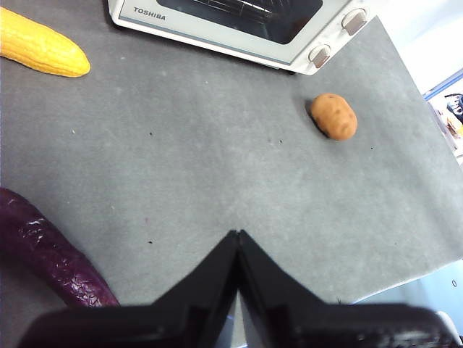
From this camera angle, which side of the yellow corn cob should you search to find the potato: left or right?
right

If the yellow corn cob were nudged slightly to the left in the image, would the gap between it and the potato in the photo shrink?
no

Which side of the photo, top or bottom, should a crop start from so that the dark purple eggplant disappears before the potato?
bottom

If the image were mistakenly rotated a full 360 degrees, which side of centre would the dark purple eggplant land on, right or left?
left

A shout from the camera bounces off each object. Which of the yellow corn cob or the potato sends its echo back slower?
the potato

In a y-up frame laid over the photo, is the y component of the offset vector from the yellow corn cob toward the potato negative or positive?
negative

